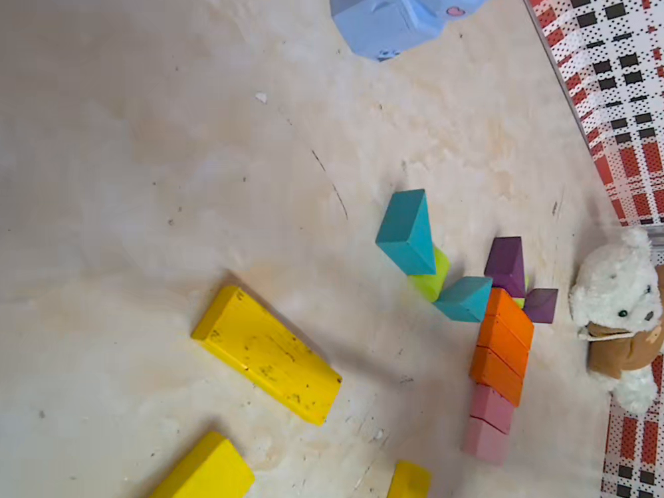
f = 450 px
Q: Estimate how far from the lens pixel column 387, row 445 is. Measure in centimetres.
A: around 31.8 centimetres
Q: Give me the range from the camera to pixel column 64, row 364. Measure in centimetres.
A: around 19.0 centimetres
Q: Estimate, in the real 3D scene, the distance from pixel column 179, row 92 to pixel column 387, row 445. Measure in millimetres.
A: around 249 millimetres
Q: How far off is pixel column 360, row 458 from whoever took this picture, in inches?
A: around 11.8 inches
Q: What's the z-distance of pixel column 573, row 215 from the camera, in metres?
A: around 0.610 metres
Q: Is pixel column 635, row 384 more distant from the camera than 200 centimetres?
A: no
